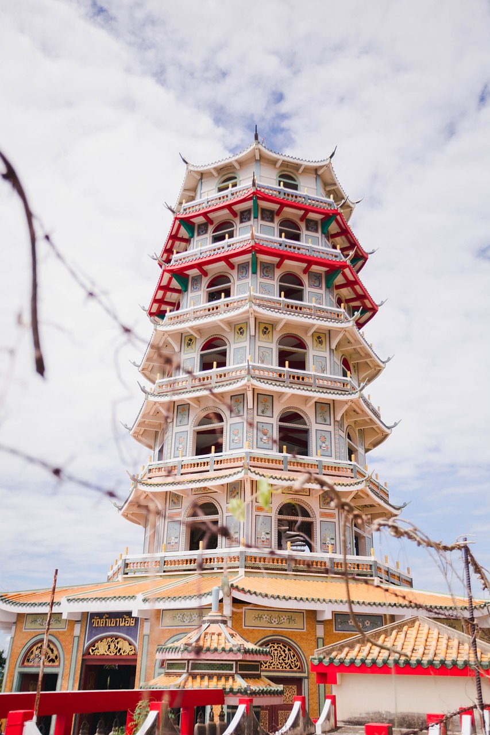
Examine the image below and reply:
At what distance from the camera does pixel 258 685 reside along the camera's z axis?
8727 millimetres

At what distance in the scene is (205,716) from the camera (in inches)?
512

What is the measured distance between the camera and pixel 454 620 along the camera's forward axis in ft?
53.3

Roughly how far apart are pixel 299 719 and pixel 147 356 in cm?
1716

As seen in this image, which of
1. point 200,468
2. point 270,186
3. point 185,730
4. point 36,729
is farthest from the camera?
point 270,186

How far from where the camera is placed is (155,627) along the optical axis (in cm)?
1557

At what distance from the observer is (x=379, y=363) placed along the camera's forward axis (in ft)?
80.6

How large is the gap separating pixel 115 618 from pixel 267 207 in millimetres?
16134

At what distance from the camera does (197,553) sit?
17.0 meters

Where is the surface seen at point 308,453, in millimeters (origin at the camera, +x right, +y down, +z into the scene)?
(2192, 3000, 21062)

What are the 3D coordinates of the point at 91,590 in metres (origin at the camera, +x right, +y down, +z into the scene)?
(-4.36, 6.35, 17.27)

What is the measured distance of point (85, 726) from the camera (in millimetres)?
5820

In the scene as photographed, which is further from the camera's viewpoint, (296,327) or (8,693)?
(296,327)

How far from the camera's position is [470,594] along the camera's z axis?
5.57 m

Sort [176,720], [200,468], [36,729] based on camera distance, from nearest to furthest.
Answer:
[36,729]
[176,720]
[200,468]

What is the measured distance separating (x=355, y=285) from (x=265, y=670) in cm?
1527

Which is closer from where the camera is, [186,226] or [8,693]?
[8,693]

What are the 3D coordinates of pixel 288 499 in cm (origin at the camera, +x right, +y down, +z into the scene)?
(133, 408, 1872)

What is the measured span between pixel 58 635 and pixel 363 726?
469 inches

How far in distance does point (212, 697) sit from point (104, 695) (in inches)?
93.5

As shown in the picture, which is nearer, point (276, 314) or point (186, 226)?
point (276, 314)

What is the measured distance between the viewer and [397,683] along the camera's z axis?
797cm

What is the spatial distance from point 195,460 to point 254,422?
2.32 metres
